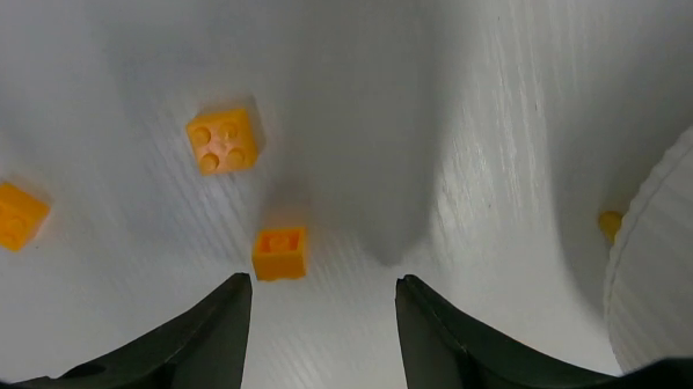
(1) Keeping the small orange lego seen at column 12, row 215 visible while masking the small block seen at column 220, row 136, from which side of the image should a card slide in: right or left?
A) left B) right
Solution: B
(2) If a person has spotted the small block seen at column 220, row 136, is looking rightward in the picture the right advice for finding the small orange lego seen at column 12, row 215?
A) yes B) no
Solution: B
